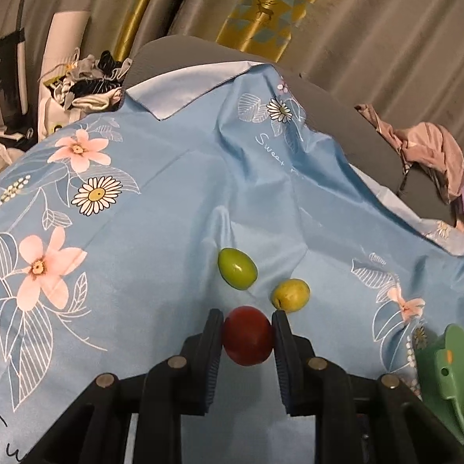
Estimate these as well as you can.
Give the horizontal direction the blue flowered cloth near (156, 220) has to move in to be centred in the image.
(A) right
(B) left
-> (A)
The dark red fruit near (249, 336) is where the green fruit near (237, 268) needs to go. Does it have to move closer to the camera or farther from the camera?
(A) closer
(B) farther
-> (A)
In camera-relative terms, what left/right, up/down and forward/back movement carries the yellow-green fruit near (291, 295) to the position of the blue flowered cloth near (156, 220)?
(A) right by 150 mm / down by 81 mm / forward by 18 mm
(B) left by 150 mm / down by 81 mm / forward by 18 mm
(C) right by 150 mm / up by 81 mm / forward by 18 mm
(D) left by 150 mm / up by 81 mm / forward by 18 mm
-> (D)
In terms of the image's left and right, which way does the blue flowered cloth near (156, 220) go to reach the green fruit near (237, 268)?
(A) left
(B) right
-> (B)
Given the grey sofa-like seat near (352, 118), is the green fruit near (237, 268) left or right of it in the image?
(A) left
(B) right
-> (A)
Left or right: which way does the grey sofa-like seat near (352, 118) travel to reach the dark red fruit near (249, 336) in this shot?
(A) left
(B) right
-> (A)
